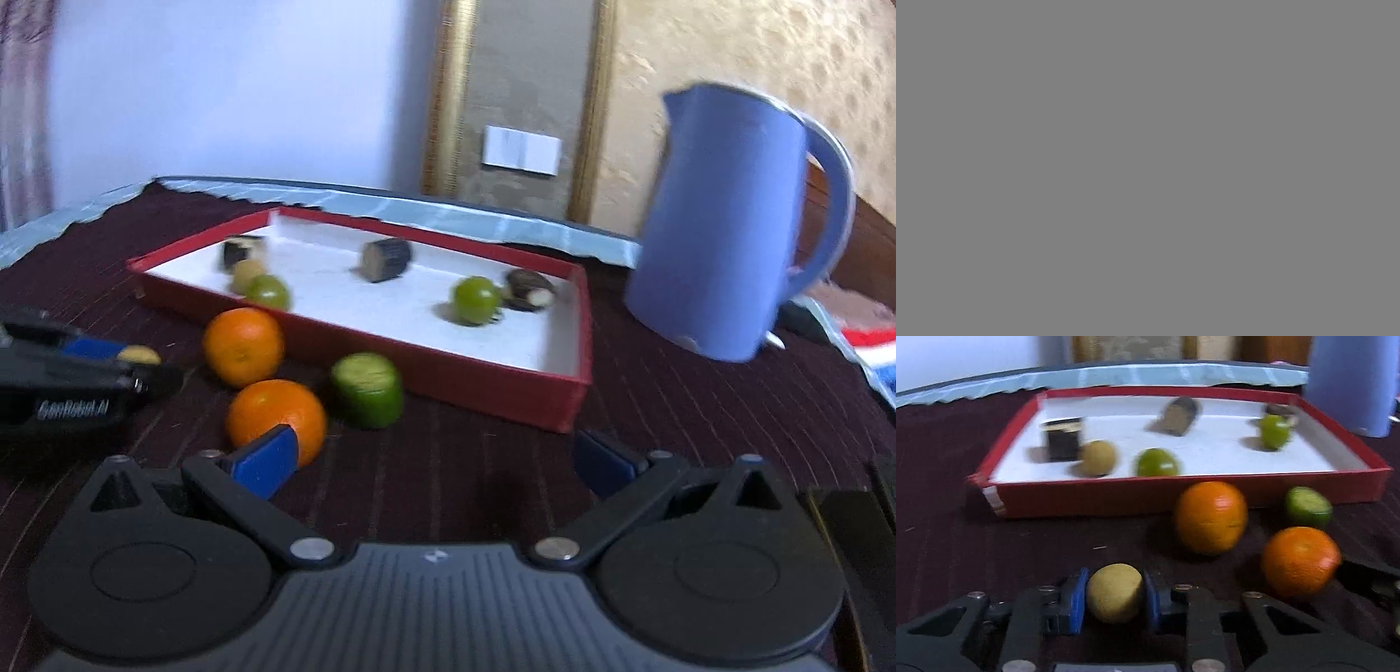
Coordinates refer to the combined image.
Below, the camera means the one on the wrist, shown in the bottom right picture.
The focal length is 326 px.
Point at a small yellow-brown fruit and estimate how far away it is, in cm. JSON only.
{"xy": [1114, 593], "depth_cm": 12.9}
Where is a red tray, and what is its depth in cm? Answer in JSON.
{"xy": [1160, 502], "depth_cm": 21.1}
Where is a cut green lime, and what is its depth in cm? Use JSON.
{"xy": [1307, 506], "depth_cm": 18.2}
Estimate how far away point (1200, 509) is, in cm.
17.0
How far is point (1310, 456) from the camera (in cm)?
28.1
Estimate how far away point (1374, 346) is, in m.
0.280
